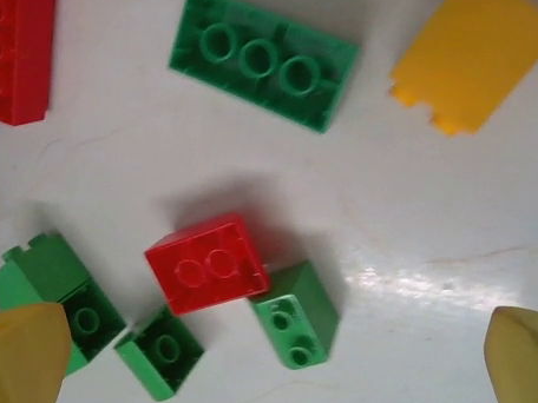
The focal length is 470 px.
how big is the long green plastic brick located at (271,61) lengthwise
A. 5.3 inches
B. 2.5 inches
B
Measure the straight-line distance from the long green plastic brick located at (271,61) to the yellow lego located at (487,33).
A. 5.5 inches
B. 2.7 inches
B
Which is closer to where the photo was taken from, the long green plastic brick located at (271,61) or the yellow lego located at (487,33)?
A. the long green plastic brick
B. the yellow lego
B
Width of the long green plastic brick located at (271,61) please.
A. 1.2 inches
B. 0.4 inches
C. 0.7 inches
A
how wide is the red lego located at (207,265), more than 0.6 inches?
A. Yes
B. No
A
Quick one: depth of the red lego located at (207,265)?
A. 7.5 inches
B. 11.1 inches
A
